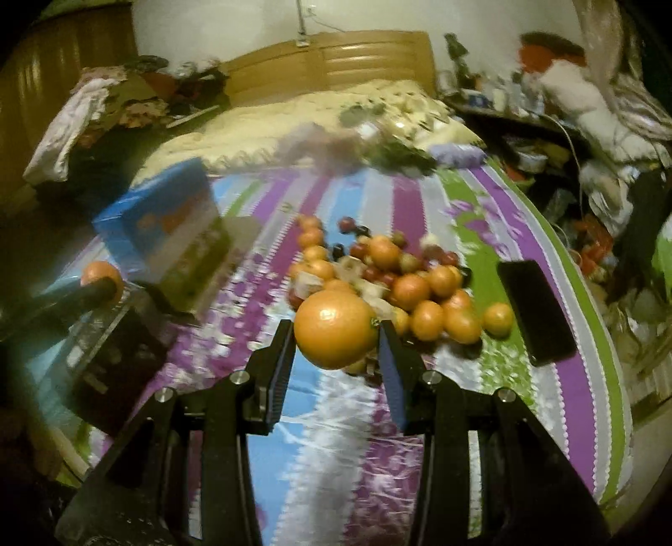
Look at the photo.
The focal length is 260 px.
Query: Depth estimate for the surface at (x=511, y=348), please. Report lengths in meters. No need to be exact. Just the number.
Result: 0.23
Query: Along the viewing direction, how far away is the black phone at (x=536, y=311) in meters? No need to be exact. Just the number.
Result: 0.24
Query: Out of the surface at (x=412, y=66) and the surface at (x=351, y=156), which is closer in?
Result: surface at (x=351, y=156)
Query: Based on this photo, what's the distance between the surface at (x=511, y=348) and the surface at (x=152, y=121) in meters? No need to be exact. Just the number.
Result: 1.85
